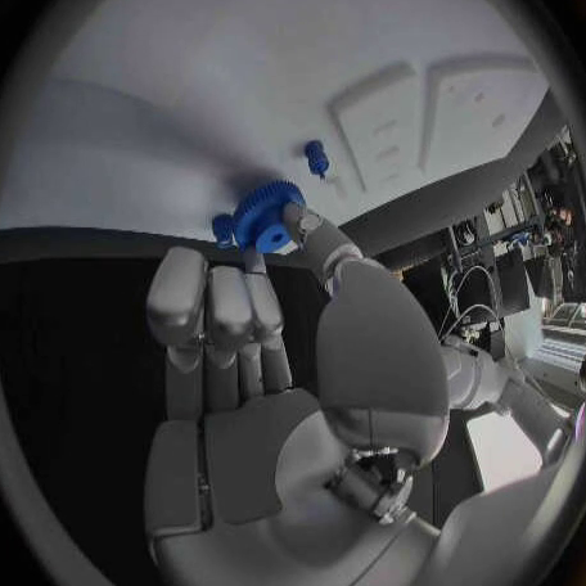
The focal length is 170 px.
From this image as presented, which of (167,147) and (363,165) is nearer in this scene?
(167,147)

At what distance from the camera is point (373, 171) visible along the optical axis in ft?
0.433

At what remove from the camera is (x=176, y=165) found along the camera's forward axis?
82 millimetres

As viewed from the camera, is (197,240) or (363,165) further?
(197,240)

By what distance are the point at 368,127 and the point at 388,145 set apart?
32 mm

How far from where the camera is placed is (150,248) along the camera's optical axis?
6.33 inches

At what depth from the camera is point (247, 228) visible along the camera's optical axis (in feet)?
0.409

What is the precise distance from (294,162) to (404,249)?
1.228 meters

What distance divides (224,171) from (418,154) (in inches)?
6.58

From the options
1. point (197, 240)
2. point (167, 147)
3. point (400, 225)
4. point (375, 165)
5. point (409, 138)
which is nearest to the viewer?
point (167, 147)

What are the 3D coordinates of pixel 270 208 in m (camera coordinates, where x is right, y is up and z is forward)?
(-0.016, 0.049, 0.120)

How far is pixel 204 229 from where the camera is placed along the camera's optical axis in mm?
160

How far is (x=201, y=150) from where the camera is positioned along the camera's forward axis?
8.1cm

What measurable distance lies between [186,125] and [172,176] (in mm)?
36

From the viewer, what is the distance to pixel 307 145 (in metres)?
0.101

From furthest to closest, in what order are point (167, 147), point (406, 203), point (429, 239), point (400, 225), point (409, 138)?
1. point (429, 239)
2. point (400, 225)
3. point (406, 203)
4. point (409, 138)
5. point (167, 147)

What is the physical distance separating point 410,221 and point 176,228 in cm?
41.9

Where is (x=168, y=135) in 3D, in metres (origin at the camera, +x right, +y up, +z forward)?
(-0.065, 0.066, 0.063)

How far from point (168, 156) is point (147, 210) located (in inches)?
2.04

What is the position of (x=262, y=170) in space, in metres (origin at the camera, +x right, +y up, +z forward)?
(-0.022, 0.072, 0.114)

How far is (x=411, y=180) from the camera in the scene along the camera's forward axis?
15.8 centimetres

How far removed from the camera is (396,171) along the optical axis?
137 mm

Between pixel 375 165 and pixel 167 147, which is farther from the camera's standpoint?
pixel 375 165
